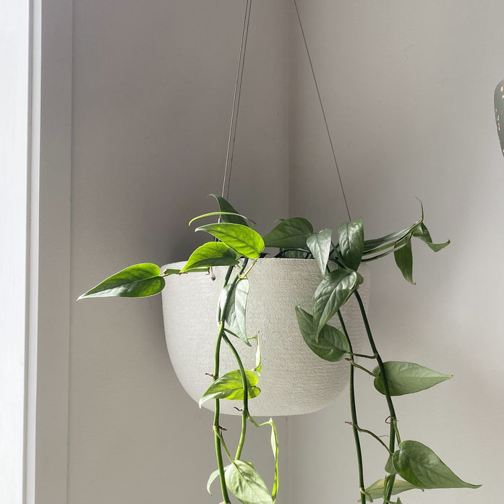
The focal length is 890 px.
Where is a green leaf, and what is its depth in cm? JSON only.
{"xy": [425, 468], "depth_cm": 84.1}
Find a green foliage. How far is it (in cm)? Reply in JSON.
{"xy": [129, 283], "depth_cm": 87.2}
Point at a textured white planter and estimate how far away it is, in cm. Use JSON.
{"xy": [273, 329], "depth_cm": 91.1}
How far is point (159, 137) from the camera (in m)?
1.107
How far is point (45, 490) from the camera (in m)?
0.967
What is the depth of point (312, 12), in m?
1.281
